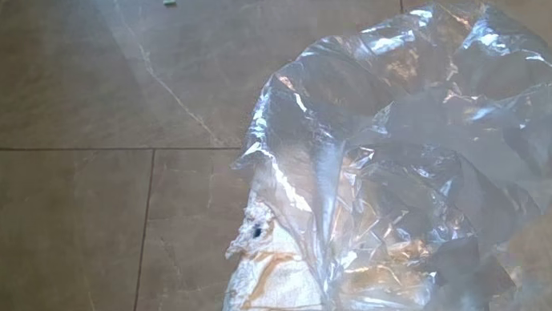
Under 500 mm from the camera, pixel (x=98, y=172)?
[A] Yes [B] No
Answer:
B
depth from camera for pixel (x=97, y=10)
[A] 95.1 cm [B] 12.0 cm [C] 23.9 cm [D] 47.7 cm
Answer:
A
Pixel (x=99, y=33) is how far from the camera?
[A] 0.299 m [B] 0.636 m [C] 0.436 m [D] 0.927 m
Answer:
D
